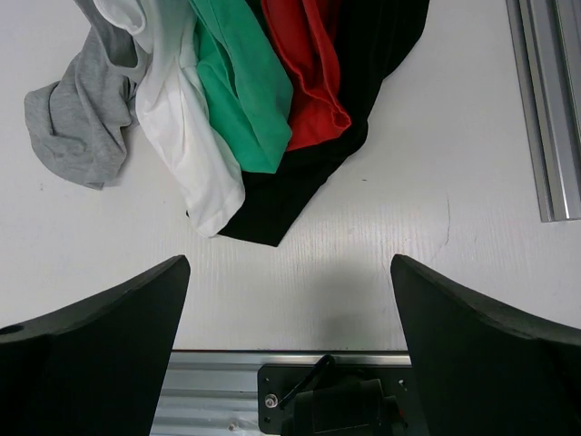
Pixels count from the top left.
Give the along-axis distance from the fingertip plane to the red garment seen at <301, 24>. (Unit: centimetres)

Approximately 18.3 centimetres.

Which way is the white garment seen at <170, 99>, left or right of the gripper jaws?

I'd say left.

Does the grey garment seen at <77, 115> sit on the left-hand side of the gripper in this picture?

Yes

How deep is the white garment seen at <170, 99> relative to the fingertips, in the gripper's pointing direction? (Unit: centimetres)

The white garment seen at <170, 99>: 23.7 centimetres.

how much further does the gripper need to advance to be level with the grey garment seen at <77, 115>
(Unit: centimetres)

Looks like 28.8 centimetres.

